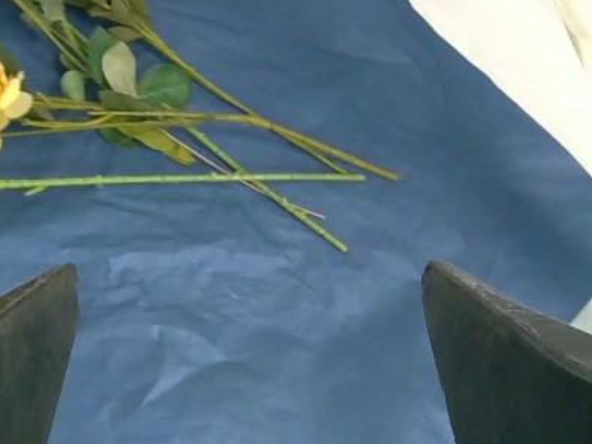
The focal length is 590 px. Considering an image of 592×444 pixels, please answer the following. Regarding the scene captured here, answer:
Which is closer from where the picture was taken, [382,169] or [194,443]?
[194,443]

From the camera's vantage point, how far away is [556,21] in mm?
639

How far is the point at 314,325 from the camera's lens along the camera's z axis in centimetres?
41.9

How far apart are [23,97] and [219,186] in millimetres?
148

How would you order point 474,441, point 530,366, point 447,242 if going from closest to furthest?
point 530,366, point 474,441, point 447,242

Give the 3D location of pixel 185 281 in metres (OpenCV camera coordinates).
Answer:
(-0.076, 0.040, 0.397)

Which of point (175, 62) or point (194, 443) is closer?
point (194, 443)

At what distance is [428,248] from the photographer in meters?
0.477

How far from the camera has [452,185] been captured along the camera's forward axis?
1.658 ft

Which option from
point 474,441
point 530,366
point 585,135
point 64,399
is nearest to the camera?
point 530,366

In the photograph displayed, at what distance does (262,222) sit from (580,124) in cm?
35.5

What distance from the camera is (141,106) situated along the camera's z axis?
1.320ft

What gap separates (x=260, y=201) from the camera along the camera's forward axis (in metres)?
0.441

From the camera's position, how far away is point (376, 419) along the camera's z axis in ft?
1.322

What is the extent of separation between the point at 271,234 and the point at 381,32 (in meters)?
0.233

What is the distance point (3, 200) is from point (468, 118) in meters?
0.390

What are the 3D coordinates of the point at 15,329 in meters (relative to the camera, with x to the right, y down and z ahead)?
(-0.053, 0.020, 0.108)

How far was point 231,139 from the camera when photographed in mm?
451

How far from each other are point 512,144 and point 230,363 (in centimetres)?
32.2

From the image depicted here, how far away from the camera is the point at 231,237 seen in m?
0.422

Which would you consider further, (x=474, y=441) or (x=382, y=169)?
(x=382, y=169)

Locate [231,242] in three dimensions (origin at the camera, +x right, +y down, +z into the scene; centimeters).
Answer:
(-4.6, 1.4, 42.0)

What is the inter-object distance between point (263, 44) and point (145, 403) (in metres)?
0.302
